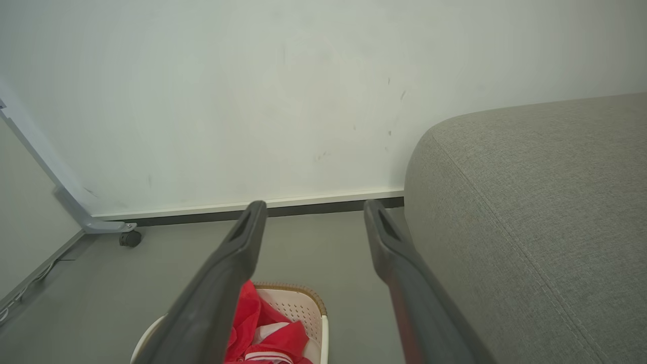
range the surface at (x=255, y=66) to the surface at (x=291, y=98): 0.111 m.
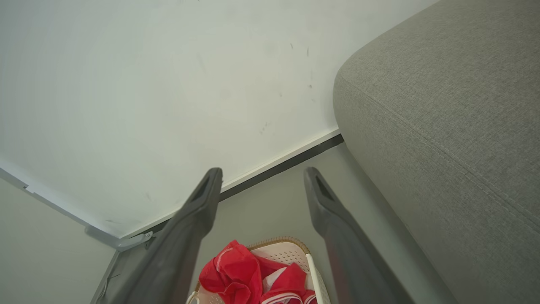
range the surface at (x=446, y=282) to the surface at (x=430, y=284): 0.139 m.
